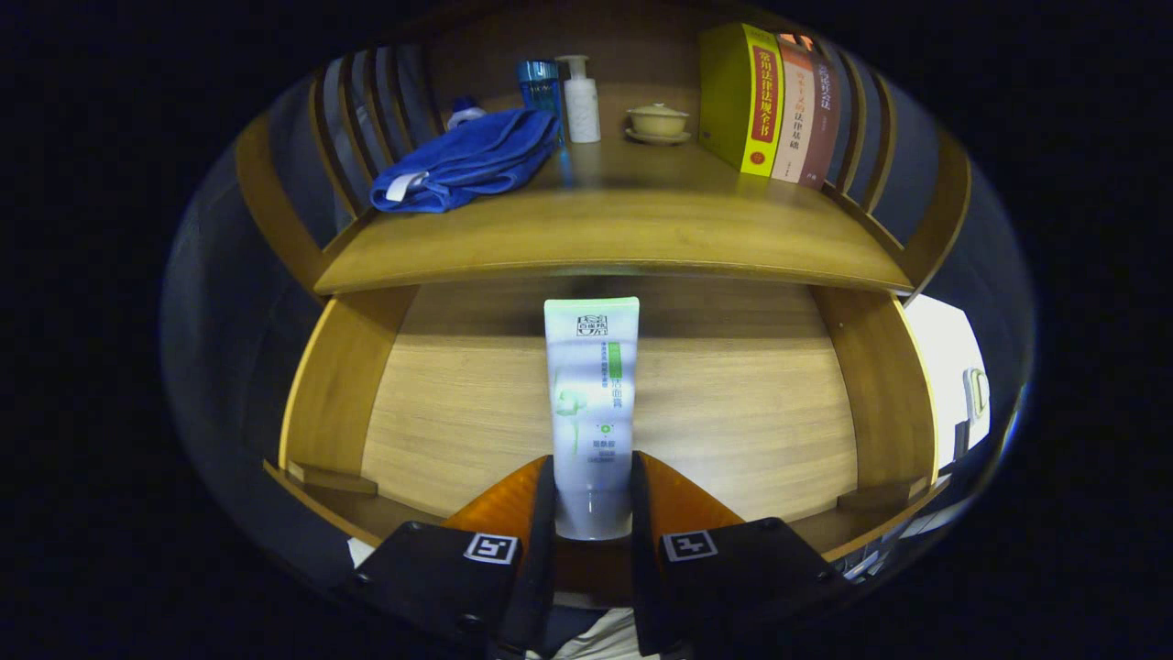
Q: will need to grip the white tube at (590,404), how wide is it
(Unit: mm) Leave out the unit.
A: 33
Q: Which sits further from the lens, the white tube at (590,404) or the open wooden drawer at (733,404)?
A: open wooden drawer
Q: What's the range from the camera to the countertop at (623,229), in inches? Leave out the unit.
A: 7.3
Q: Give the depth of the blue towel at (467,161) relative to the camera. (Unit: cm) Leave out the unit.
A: 19.8
